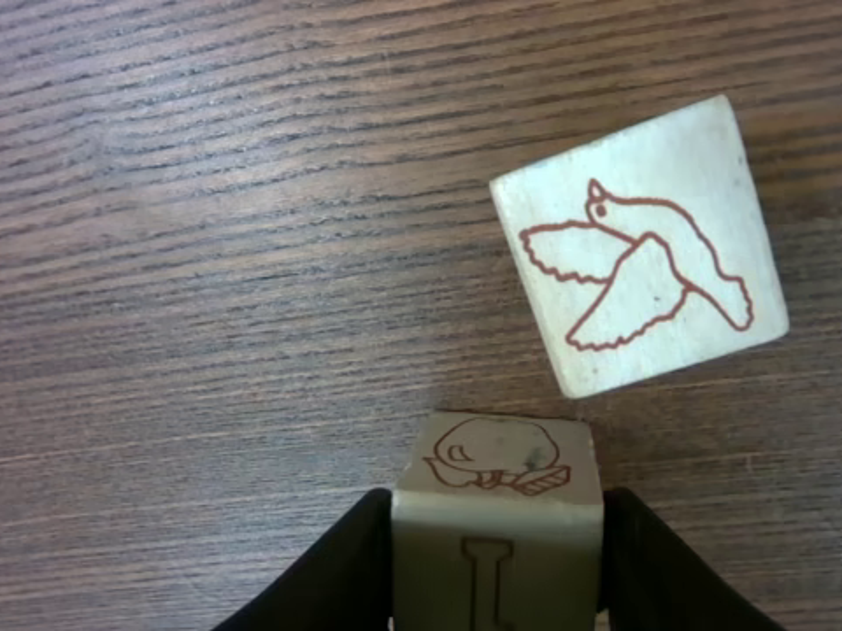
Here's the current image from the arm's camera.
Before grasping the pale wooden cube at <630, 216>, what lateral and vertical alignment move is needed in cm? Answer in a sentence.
For the TCP to aim directly at the pale wooden cube at <630, 216>, the required in-plane correction is 1.6 cm to the right and 5.3 cm up.
